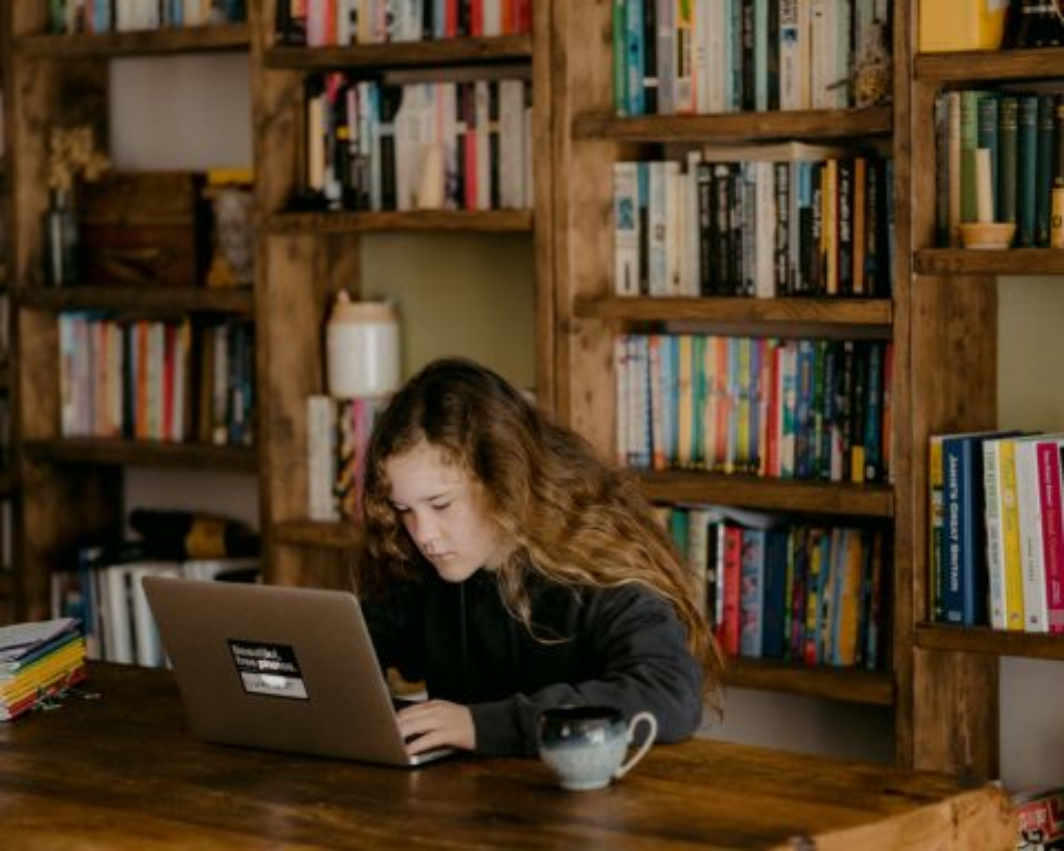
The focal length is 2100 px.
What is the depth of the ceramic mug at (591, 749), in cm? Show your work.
Edges: (539, 740), (655, 740)
True span ≈ 13.1 cm
Span in pixels = 655 − 539 = 116 px
Distance from the camera = focal length × true span ÷ span in pixels = 2100 × 13.1 ÷ 116 = 237.2 cm
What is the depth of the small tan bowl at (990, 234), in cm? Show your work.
Edges: (959, 236), (1014, 236)
True span ≈ 8.9 cm
Span in pixels = 1014 − 959 = 55 px
Distance from the camera = focal length × true span ÷ span in pixels = 2100 × 8.9 ÷ 55 = 339.8 cm
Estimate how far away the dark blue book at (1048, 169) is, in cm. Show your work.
Edges: (1050, 93), (1044, 245)
True span ≈ 24.5 cm
Span in pixels = √((1050 − 1044)² + (245 − 93)²) = 152 px
Distance from the camera = focal length × true span ÷ span in pixels = 2100 × 24.5 ÷ 152 = 338.5 cm
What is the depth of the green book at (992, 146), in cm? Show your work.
Edges: (989, 92), (989, 220)
True span ≈ 20.8 cm
Span in pixels = 220 − 92 = 128 px
Distance from the camera = focal length × true span ÷ span in pixels = 2100 × 20.8 ÷ 128 = 341.2 cm
